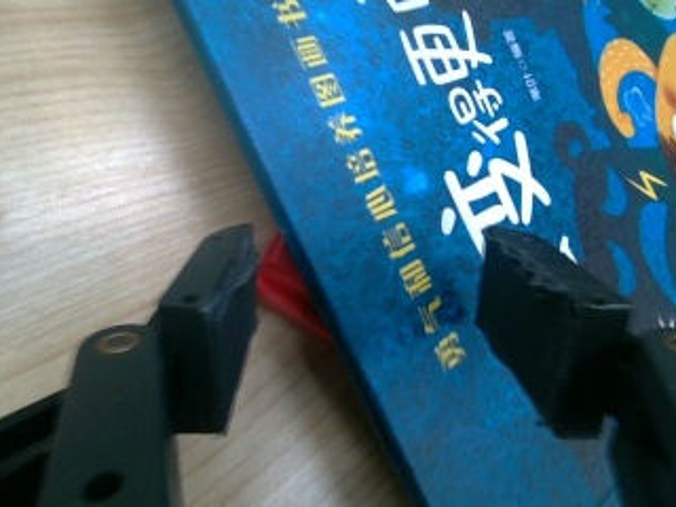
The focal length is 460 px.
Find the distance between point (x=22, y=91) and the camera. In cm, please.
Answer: 10.0 cm
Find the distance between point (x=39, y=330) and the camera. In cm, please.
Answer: 9.4 cm
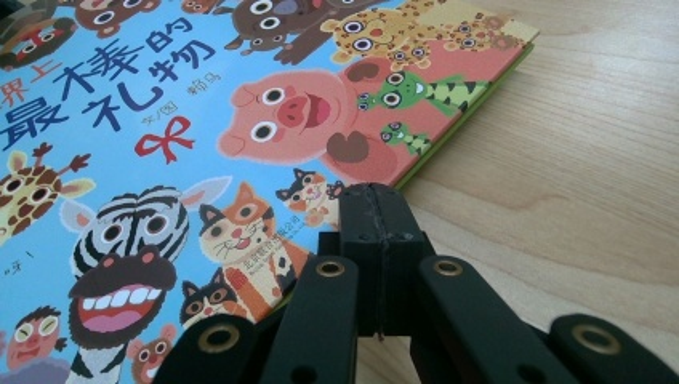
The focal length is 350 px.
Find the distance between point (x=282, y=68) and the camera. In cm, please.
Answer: 14.8 cm
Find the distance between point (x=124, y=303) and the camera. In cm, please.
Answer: 10.3 cm
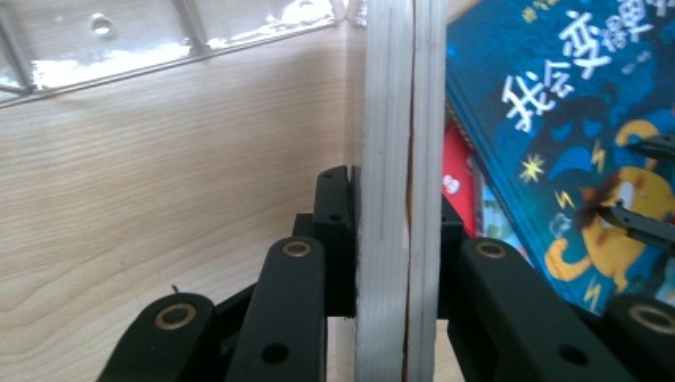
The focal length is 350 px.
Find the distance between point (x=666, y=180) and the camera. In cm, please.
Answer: 24.6 cm
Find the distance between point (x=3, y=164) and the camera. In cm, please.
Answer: 16.6 cm
